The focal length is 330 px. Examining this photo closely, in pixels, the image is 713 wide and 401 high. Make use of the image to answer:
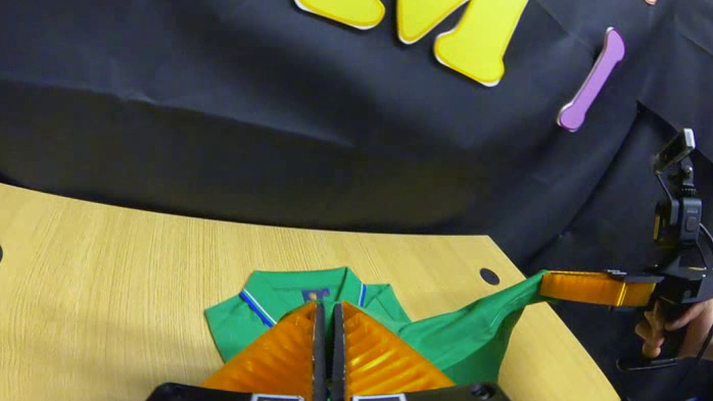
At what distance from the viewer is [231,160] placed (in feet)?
1.251

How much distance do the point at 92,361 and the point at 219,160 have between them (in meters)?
0.304

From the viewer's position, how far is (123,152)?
31.6 cm

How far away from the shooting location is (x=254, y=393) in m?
0.068

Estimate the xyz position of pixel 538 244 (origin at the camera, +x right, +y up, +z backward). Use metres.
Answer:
(0.528, -0.153, -0.837)

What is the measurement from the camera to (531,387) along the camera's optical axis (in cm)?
34.9

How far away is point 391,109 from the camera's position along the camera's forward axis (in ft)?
1.342

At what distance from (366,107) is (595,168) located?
0.728 meters

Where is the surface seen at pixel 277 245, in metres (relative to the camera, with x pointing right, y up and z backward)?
(-0.111, -0.074, -0.451)

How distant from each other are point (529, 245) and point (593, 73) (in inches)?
21.42

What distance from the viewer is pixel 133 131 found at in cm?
30.5

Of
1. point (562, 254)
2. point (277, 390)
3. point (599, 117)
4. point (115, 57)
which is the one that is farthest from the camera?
point (562, 254)

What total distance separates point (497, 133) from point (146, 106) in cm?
52.7

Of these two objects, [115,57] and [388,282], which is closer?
[115,57]

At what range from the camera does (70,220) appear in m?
0.296

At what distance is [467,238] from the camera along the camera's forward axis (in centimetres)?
67.9

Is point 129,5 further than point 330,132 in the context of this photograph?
No

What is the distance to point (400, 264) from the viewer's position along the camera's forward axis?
1.681 feet

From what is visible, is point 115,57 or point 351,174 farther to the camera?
point 351,174

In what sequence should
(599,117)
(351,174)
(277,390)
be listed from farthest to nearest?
(599,117) > (351,174) > (277,390)

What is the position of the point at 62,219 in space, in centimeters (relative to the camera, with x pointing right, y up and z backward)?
(-36.9, -3.9, -28.9)

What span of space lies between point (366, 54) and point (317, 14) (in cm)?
8.0

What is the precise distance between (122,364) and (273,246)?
27.8cm
